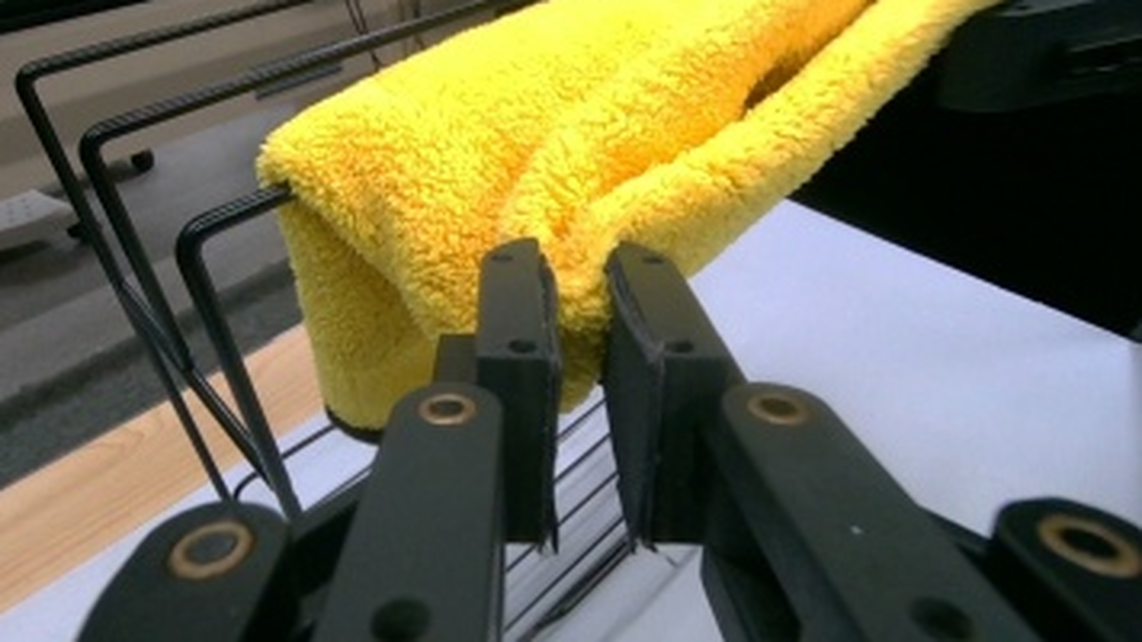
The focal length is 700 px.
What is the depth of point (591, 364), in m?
0.101
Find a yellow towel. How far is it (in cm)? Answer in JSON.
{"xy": [620, 117], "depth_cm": 12.6}
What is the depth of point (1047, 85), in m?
0.156
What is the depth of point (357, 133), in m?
0.112
